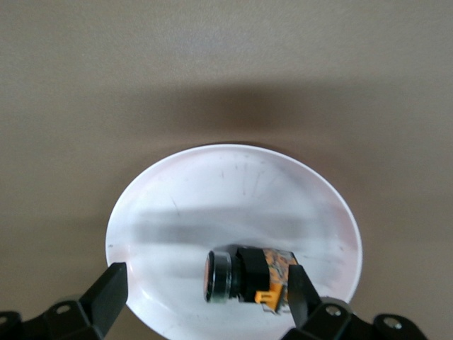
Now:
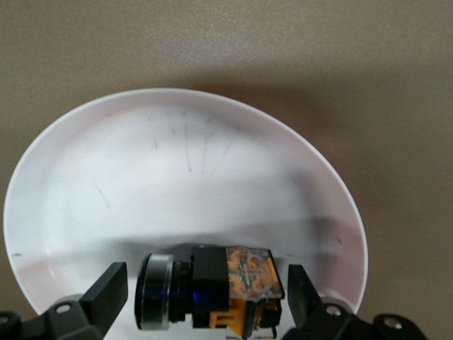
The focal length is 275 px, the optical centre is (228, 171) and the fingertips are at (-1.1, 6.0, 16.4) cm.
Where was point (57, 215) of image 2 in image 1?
[140, 219]
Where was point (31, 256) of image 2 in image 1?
[117, 247]
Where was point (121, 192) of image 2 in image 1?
[190, 205]
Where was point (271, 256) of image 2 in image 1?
[294, 256]
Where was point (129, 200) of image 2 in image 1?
[195, 210]
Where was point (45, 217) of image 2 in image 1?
[131, 220]
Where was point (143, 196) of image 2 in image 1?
[206, 209]
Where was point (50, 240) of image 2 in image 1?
[131, 236]
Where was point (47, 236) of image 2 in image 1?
[129, 233]
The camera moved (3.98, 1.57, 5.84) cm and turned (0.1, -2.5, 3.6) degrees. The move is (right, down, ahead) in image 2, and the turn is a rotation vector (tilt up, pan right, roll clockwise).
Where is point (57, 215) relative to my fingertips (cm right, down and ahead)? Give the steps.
In image 1: (140, 219)
Lens distortion: small
Without the rotation = (140, 219) rotated by (-0.1, 2.5, -3.6) degrees = (156, 224)
Shift in x = 156 - 57 = 99 px
Pixels from centre = 156 - 228 = -72 px
Depth = (focal length × move right - pixels from centre × move ahead) / shift = (275 × 3.98 - (-72) × 5.84) / 99 = (1094.5 - (-420.48)) / 99 = 1514.98 / 99 = 15.3 cm
Right of the camera = (x - centre x) × depth / focal length = (57 - 228) × 15.3 / 275 = -9.5 cm
Down from the camera = (y - centre y) × depth / focal length = (215 - 171) × 15.3 / 275 = 2.4 cm
Offset = (right, down, depth) - fingertips = (-9.5, 2.4, 15.3) - (-1.1, 6.0, 16.4) = (-8.4, -3.6, -1.1) cm
Is that point where the fingertips would close? no
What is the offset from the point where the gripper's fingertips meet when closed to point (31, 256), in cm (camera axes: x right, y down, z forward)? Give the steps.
In image 1: (117, 247)
Lens distortion: small
Without the rotation = (117, 247) rotated by (-0.1, 2.5, -3.6) degrees = (136, 253)
Shift in x = 136 - 31 = 105 px
Pixels from centre = 136 - 228 = -92 px
Depth = (focal length × move right - pixels from centre × move ahead) / shift = (275 × 3.98 - (-92) × 5.84) / 105 = (1094.5 - (-537.28)) / 105 = 1631.78 / 105 = 15.5 cm
Right of the camera = (x - centre x) × depth / focal length = (31 - 228) × 15.5 / 275 = -11.1 cm
Down from the camera = (y - centre y) × depth / focal length = (256 - 171) × 15.5 / 275 = 4.8 cm
Offset = (right, down, depth) - fingertips = (-11.1, 4.8, 15.5) - (-1.1, 6.0, 16.4) = (-10.0, -1.2, -0.9) cm
Is that point where the fingertips would close? no
